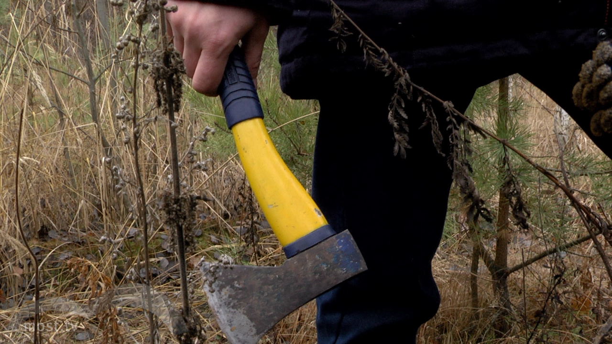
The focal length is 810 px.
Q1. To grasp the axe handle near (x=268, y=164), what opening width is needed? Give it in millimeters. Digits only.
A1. 37

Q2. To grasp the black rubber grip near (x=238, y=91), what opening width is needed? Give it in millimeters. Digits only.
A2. 38

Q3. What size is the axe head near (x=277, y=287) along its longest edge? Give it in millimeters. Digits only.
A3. 152

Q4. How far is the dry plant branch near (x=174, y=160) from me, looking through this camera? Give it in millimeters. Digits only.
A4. 788

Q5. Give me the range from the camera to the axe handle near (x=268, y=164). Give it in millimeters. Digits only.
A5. 807

